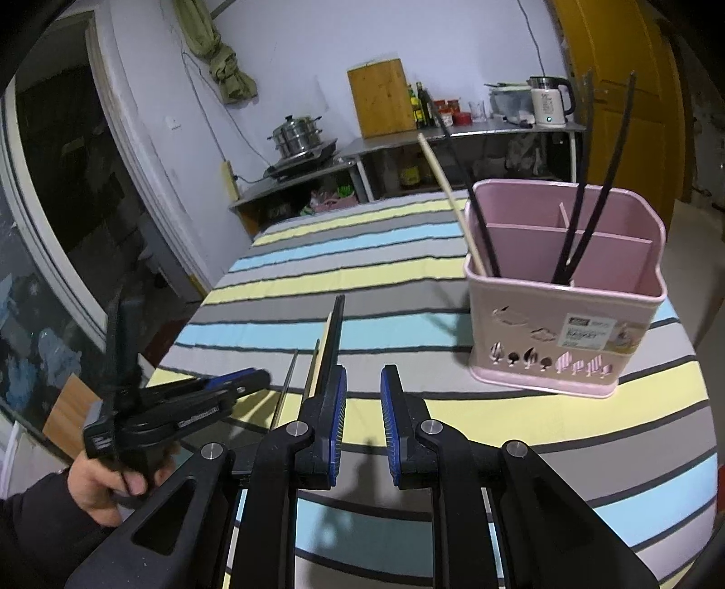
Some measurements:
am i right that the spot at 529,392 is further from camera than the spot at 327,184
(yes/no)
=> No.
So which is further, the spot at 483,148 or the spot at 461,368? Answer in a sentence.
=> Depth comparison of the spot at 483,148 and the spot at 461,368: the farther is the spot at 483,148.
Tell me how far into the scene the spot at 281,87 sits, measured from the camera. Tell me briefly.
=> The spot at 281,87 sits 1243 millimeters from the camera.
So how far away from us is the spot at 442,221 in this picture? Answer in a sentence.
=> The estimated depth of the spot at 442,221 from the camera is 435 millimeters.
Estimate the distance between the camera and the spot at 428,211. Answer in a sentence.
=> The spot at 428,211 lies at roughly 478 millimeters from the camera.
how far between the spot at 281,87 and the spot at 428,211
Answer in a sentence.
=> The segment joining the spot at 281,87 and the spot at 428,211 has a length of 1482 millimeters.
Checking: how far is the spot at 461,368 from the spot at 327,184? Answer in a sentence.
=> From the spot at 461,368 to the spot at 327,184 it is 1228 millimeters.
